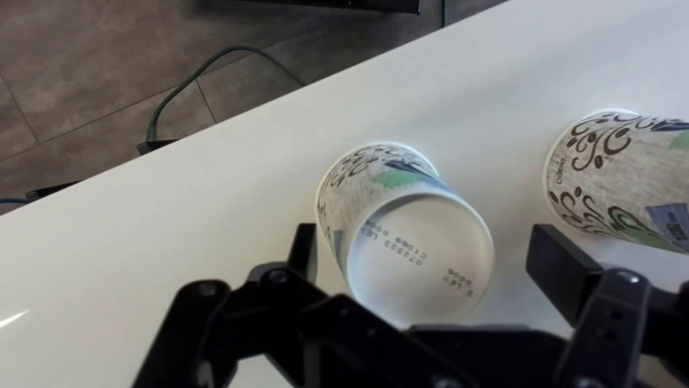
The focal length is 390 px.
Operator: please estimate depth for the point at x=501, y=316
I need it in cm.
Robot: 29.5 centimetres
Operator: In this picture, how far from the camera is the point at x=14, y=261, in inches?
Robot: 10.5 inches
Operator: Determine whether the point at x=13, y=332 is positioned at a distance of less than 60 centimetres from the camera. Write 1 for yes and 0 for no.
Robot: 1
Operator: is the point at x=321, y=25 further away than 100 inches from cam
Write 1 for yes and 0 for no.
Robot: 0
